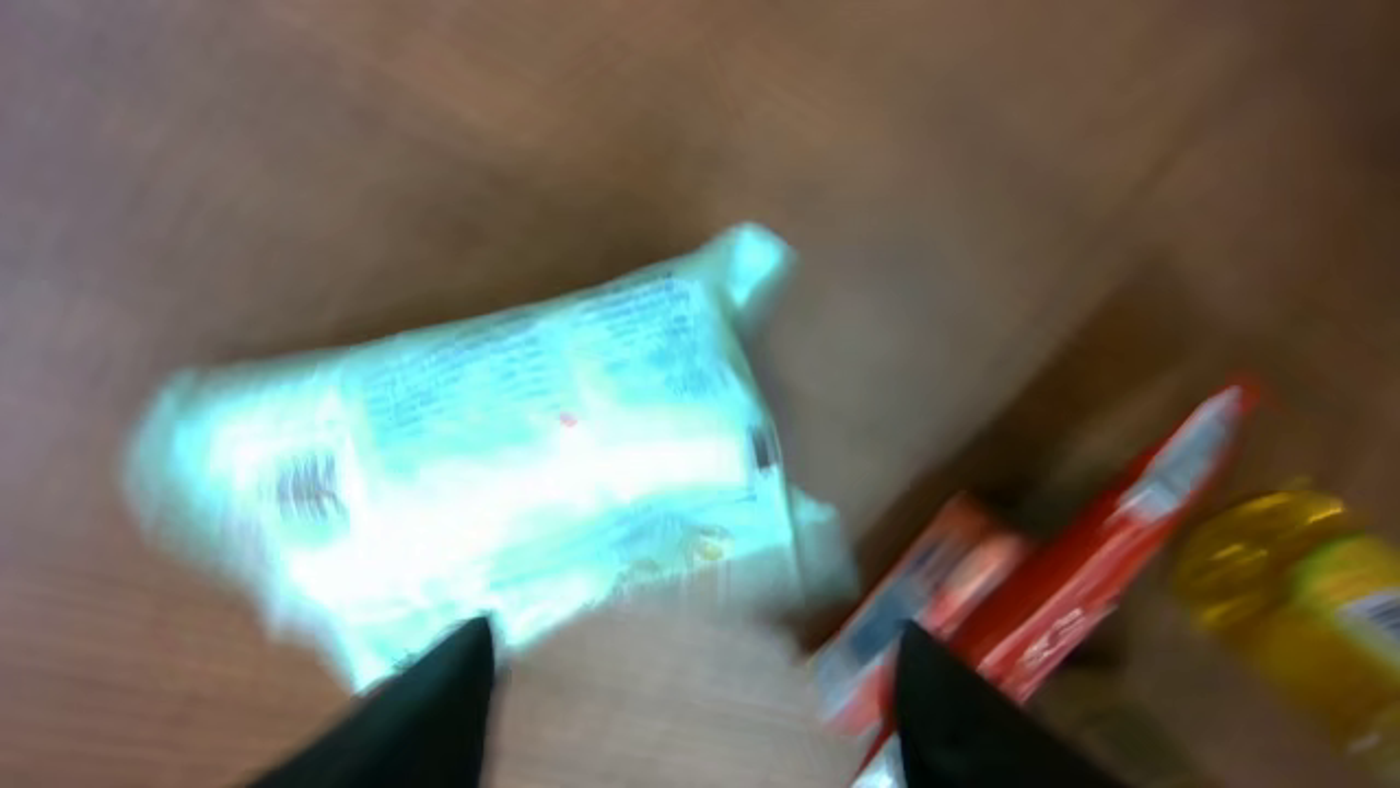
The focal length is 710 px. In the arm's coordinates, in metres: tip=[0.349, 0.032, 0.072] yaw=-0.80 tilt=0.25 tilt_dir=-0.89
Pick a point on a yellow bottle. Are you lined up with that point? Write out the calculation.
Yellow bottle: pixel (1285, 576)
Spot straight below the gripper: (606, 389)
Error right in the picture ≈ 0.204 m
Error up in the picture ≈ -0.074 m
Picture right, in the arm's axes = (cos(yaw), sin(yaw)) = (cos(-0.80), sin(-0.80)) = (0.697, -0.717)
Picture up, in the arm's axes = (-sin(yaw), cos(yaw)) = (0.717, 0.697)
Move = error right * picture right + error up * picture up = 0.204 * (0.697, -0.717) + (-0.074) * (0.717, 0.697) = (0.089, -0.198) m
Goal = tip + move = (0.349, 0.032) + (0.089, -0.198) = (0.438, -0.166) m
Length of the move = sqrt(0.089^2 + (-0.198)^2) = 0.217 m
Lined up (within 0.02 m)? 0.217 >= 0.02, so no
